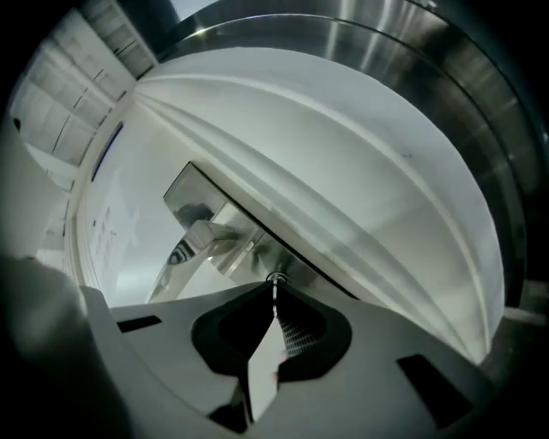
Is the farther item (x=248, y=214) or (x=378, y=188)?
(x=248, y=214)

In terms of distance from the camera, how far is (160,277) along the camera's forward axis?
0.072 m

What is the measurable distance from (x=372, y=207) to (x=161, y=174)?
286mm

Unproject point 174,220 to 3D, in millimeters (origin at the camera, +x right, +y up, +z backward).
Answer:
(-141, -5, -153)

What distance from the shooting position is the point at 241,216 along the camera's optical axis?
13.0 centimetres

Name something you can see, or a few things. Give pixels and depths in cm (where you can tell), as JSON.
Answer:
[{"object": "round steel lock cylinder", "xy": [277, 279]}, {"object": "silver lever door handle", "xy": [206, 233], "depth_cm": 8.3}, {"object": "brushed metal lock plate", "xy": [193, 193], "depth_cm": 14.8}]

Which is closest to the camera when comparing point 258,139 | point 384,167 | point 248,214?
point 384,167

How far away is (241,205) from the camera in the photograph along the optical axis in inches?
5.71

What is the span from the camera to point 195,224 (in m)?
0.086

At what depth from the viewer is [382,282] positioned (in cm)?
9.2

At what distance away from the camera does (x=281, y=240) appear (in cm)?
13.3

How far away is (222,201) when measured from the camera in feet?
0.466

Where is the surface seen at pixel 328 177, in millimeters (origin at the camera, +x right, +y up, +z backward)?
(43, 32, -100)

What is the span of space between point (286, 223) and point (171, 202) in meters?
0.162

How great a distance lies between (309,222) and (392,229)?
0.073 m

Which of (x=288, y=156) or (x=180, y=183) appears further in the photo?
(x=180, y=183)

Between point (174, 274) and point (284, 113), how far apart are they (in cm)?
16.5

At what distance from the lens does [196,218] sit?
14.3 cm
